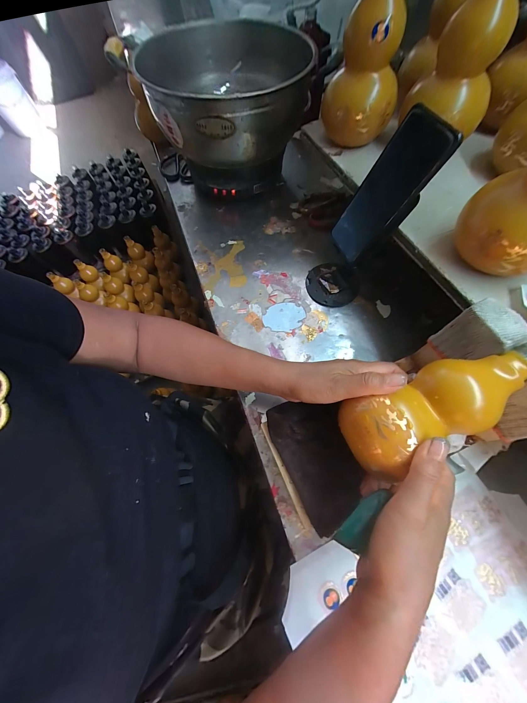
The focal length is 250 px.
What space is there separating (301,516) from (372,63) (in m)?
0.550

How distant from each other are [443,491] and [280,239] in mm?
458

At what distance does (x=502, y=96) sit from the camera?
0.348 meters

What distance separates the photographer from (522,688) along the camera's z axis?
229 millimetres

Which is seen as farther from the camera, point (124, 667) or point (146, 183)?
point (146, 183)

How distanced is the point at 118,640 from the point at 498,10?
650 mm

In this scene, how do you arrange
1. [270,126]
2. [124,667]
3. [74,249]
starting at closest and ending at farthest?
[124,667] → [270,126] → [74,249]

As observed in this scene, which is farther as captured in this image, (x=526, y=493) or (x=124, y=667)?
(x=526, y=493)

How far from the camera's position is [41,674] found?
12.0 cm

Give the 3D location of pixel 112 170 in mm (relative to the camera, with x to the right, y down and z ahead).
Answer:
(-697, -838, 1141)

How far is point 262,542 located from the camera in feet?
1.198

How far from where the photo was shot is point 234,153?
42.6 centimetres

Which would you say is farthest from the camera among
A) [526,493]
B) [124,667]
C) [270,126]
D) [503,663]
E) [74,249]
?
[74,249]

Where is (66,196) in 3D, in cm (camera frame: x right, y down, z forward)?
(-87.6, -68.7, 109.7)

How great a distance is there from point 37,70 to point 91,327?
2.752m

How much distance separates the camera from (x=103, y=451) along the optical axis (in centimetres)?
18.8

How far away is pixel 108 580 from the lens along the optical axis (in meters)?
0.157

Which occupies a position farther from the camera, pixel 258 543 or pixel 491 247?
pixel 258 543

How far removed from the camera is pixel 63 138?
6.299 ft

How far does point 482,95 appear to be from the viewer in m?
0.306

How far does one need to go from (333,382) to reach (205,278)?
319mm

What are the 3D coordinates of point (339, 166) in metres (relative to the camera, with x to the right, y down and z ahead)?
(0.116, -0.283, 0.377)

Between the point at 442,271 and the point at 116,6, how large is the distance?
70.30 inches
